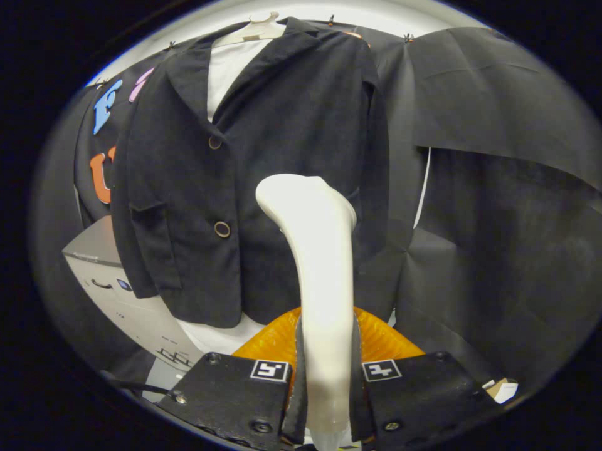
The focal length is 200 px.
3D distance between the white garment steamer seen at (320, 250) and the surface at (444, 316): 0.900 meters
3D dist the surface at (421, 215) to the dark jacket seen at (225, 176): 0.820 meters
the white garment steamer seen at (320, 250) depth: 0.116 meters
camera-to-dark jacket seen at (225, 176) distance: 0.232 meters
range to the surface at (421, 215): 0.770 meters
